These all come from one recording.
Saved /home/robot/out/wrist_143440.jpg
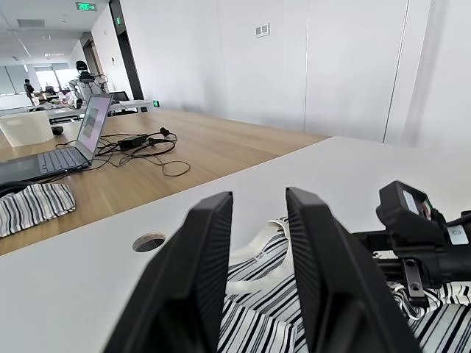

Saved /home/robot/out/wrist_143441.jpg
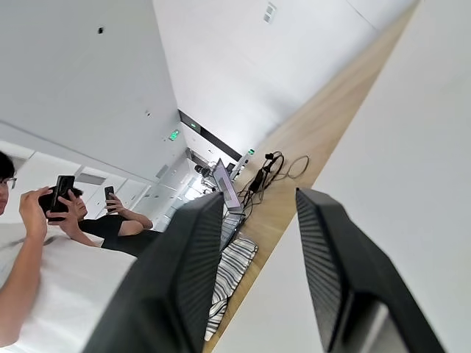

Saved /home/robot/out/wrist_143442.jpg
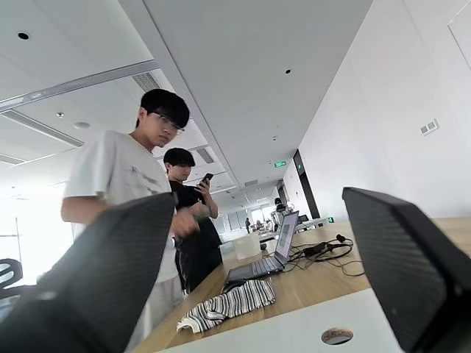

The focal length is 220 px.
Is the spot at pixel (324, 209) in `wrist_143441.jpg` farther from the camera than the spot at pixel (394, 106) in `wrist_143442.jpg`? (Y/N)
N

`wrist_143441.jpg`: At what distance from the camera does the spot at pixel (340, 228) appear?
6.7 cm

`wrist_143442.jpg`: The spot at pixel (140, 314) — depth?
6.9 cm

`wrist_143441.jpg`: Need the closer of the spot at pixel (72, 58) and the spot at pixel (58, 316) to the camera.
the spot at pixel (58, 316)

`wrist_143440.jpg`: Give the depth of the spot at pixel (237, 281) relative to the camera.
28.0 cm

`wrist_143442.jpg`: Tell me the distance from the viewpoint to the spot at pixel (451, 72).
112.4 cm

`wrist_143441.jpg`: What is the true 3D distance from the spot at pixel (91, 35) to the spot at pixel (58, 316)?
167.1 cm

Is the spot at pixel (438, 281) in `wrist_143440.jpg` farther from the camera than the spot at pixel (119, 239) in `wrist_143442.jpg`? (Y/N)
Y

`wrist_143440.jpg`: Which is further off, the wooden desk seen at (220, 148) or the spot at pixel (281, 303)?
the wooden desk seen at (220, 148)

